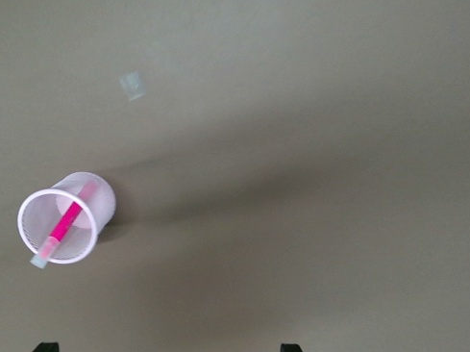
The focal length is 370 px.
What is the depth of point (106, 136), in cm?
47.4
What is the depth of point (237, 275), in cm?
53.5
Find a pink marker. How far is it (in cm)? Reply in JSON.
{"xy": [39, 260], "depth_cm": 42.4}
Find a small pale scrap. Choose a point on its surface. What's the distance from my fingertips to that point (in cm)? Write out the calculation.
Where the fingertips would meet: pixel (171, 351), depth: about 16.4 cm
Small pale scrap: pixel (131, 82), depth: about 44.9 cm
Forward = object depth - fingertip depth = 44.9 - 16.4 = 28.5 cm
Right of the fingertips: about -6.7 cm
Down from the fingertips: about -21.8 cm
Distance = sqrt(forward^2 + right^2 + down^2) = sqrt(28.5^2 + (-6.7)^2 + (-21.8)^2) = 36.5 cm
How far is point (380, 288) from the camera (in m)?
0.530
